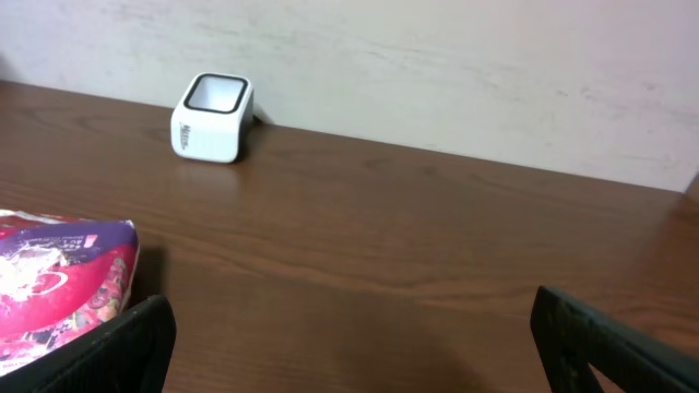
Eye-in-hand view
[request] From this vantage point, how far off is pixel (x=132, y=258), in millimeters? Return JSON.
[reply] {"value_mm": 259}
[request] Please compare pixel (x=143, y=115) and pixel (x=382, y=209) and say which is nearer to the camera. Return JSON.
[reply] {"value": "pixel (x=382, y=209)"}
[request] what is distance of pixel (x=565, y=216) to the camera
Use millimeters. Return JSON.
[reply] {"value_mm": 487}
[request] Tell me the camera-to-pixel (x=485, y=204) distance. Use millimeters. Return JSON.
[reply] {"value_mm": 485}
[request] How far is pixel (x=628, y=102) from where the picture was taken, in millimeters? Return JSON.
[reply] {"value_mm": 547}
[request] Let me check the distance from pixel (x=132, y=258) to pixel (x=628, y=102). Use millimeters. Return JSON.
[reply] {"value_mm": 691}
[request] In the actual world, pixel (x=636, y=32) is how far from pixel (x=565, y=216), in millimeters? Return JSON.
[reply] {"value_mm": 285}
